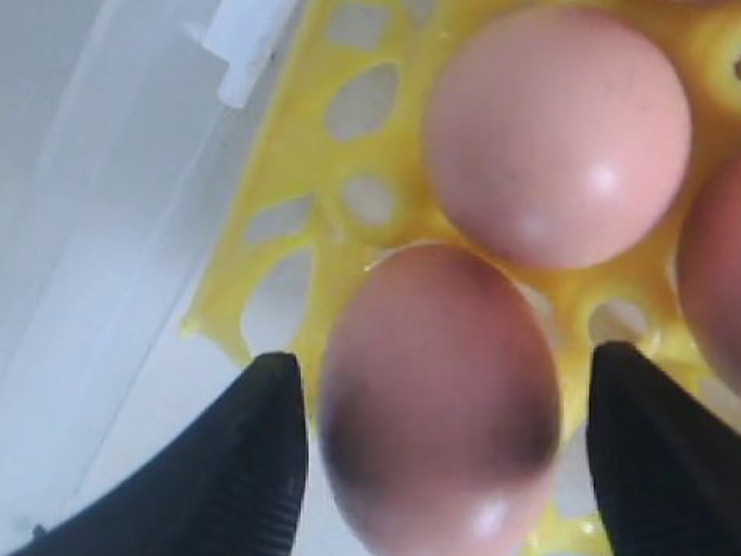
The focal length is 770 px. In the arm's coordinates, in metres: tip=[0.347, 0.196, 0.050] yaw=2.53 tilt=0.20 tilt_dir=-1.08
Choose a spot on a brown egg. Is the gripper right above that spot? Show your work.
Brown egg: pixel (439, 417)
Going straight down, the gripper lands at: (445, 407)
Offset right in the picture ~ 0.000 m
Offset up in the picture ~ 0.006 m
Picture right, in the arm's axes = (cos(yaw), sin(yaw)) = (cos(2.53), sin(2.53)) = (-0.819, 0.574)
Picture up, in the arm's axes = (-sin(yaw), cos(yaw)) = (-0.574, -0.819)
Move = offset right * picture right + offset up * picture up = 0.000 * (-0.819, 0.574) + 0.006 * (-0.574, -0.819) = (-0.003, -0.005) m
Target = tip + move = (0.347, 0.196) + (-0.003, -0.005) = (0.344, 0.191) m
Distance to move = sqrt((-0.003)**2 + (-0.005)**2) = 0.006 m
Lined up (within 0.02 m)? 0.006 < 0.02, so yes
